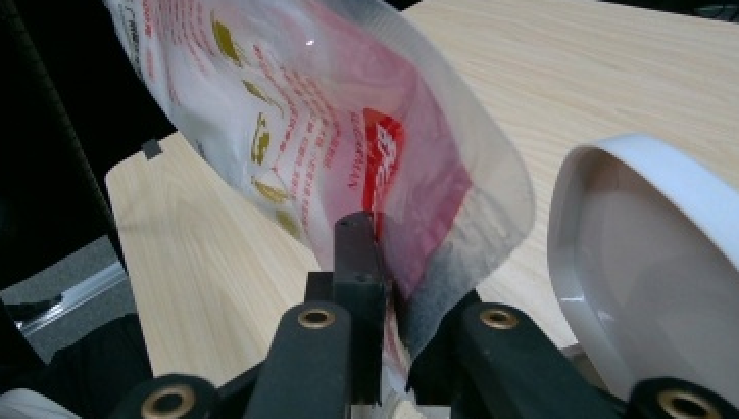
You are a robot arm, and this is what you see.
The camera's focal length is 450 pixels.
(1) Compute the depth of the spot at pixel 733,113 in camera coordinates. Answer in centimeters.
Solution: 35.9 centimeters.
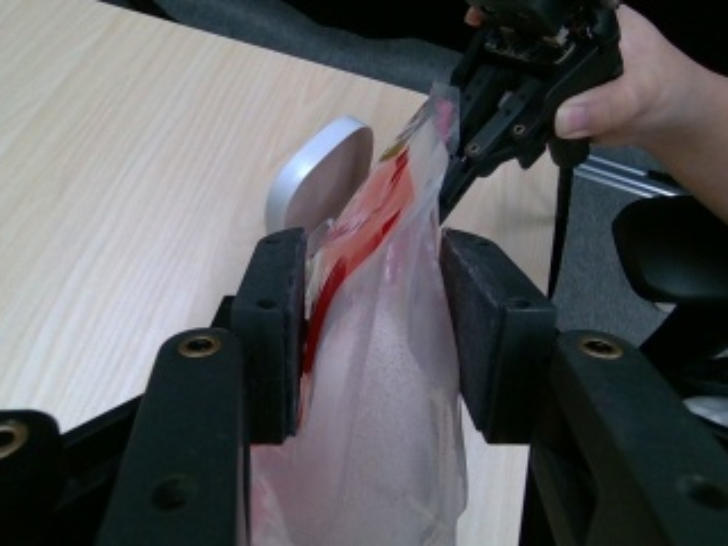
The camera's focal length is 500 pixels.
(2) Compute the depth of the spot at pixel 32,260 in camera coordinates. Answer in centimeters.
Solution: 36.9 centimeters.
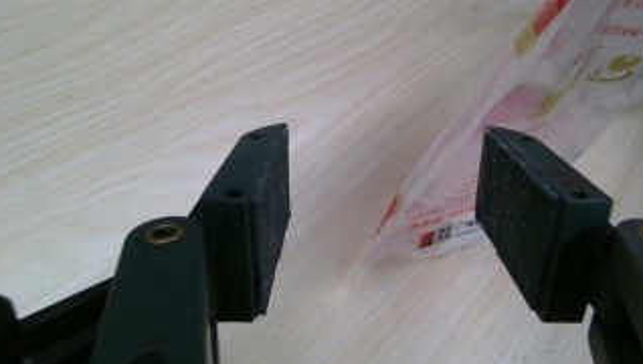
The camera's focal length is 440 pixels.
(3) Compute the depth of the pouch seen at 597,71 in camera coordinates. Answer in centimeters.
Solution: 12.1 centimeters.
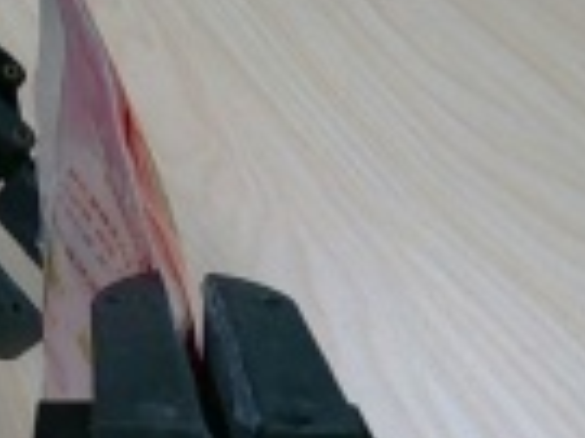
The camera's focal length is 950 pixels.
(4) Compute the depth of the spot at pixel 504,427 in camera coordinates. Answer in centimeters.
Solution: 32.7 centimeters.
